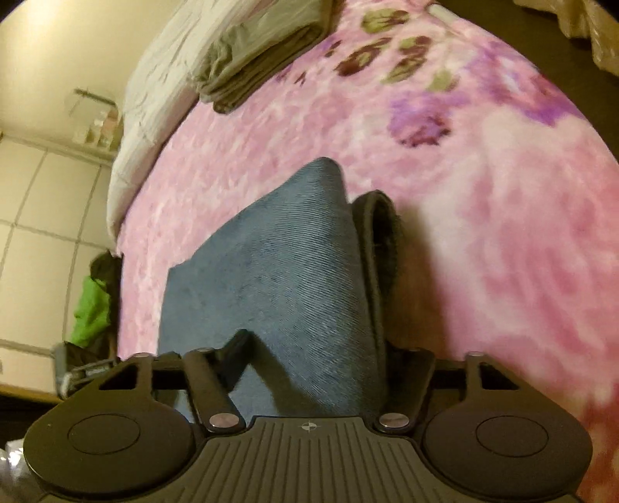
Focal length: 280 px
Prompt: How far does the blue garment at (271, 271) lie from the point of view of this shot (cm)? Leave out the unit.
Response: 12.5

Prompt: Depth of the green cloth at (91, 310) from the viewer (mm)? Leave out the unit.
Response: 724

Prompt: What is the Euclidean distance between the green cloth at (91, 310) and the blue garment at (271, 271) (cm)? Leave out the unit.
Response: 90.9

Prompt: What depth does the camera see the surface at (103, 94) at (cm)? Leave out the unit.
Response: 149.7

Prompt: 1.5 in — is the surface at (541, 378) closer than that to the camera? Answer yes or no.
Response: No

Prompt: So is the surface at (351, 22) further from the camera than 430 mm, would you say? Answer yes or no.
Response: No

